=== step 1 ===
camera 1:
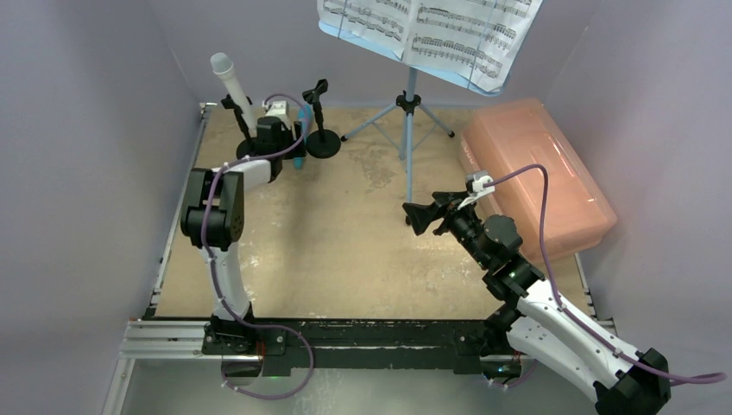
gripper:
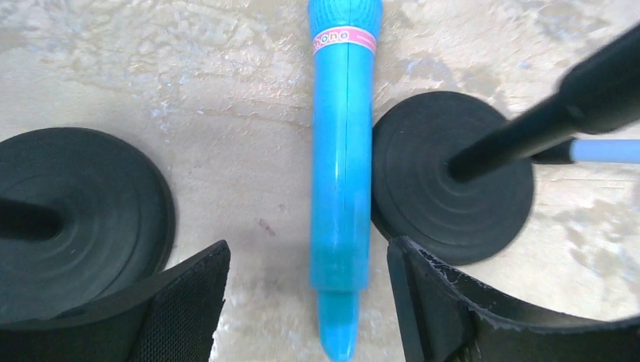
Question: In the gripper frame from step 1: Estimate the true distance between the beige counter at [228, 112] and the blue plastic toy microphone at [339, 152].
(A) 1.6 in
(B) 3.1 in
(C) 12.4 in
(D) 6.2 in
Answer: (B)

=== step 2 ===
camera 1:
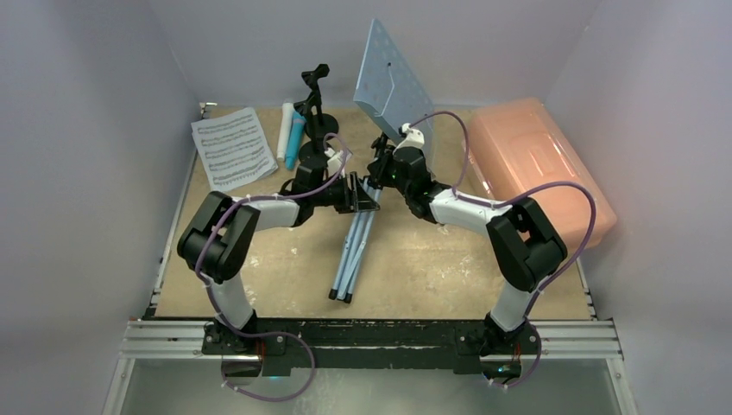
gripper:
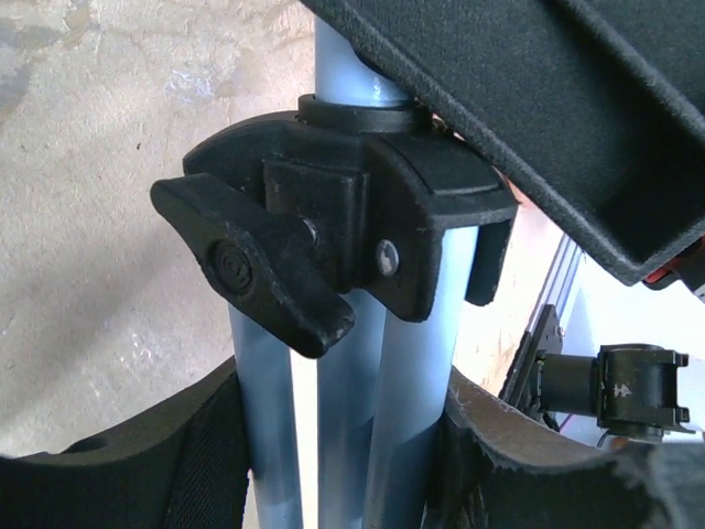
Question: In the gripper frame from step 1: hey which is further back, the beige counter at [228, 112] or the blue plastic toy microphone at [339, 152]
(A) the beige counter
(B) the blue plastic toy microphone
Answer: (A)

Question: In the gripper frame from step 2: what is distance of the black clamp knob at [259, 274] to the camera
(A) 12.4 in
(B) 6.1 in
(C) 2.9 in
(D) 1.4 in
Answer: (C)

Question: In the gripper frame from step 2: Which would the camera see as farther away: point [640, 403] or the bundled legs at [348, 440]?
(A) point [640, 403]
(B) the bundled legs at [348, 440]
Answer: (A)

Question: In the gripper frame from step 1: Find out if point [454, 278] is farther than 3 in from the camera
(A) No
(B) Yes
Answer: (B)

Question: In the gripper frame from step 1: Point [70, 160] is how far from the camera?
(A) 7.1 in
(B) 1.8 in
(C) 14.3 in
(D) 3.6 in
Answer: (A)

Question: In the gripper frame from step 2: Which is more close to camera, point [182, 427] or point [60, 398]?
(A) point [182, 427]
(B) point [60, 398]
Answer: (A)

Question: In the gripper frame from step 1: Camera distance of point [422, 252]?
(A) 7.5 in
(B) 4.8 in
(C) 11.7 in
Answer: (B)

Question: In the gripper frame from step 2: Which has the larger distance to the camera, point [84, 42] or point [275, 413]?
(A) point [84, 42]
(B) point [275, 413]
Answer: (A)

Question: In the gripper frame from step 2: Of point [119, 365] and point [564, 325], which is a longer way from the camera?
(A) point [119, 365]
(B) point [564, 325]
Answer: (B)

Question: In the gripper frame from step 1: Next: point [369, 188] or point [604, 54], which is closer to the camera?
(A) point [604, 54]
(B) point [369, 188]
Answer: (A)

